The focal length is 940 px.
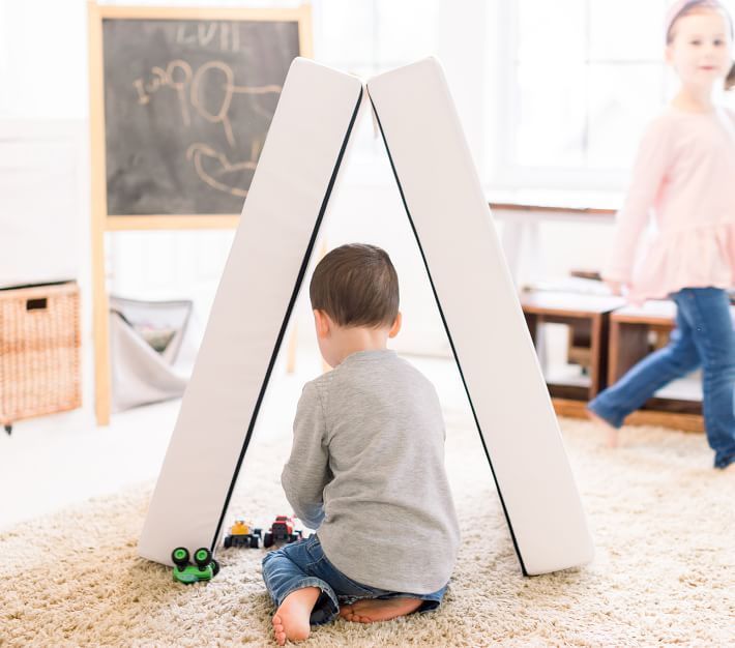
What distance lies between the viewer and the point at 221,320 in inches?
65.0

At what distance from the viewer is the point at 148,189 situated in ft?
9.59

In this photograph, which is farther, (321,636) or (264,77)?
(264,77)

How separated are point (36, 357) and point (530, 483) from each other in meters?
1.57

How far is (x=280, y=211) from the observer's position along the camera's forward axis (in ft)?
5.27

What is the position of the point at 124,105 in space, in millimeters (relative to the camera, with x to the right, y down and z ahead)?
(-741, -668, 2881)

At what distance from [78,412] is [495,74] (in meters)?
1.98

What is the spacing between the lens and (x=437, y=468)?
62.1 inches

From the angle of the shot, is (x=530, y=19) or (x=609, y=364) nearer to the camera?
(x=609, y=364)

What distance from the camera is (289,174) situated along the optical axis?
1597mm

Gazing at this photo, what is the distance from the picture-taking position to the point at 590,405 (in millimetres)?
2605

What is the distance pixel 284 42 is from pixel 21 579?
1895mm

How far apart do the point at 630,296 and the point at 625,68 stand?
52.8 inches

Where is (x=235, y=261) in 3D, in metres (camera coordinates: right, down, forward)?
(-0.23, -0.11, 1.63)

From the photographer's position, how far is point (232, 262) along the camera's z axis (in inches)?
64.3

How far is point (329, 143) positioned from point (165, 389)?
1684mm

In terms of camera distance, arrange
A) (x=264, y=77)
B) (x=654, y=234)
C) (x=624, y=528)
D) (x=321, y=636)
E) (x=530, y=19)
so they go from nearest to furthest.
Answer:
(x=321, y=636) < (x=624, y=528) < (x=654, y=234) < (x=264, y=77) < (x=530, y=19)

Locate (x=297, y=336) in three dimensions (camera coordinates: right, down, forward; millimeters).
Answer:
(-295, 55, 3982)

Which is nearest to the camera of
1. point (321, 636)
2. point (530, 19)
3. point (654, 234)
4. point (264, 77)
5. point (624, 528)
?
point (321, 636)

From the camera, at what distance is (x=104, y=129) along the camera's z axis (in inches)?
112

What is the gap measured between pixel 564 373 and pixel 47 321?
1627 millimetres

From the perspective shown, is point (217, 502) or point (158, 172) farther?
point (158, 172)

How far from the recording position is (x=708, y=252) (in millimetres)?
2361
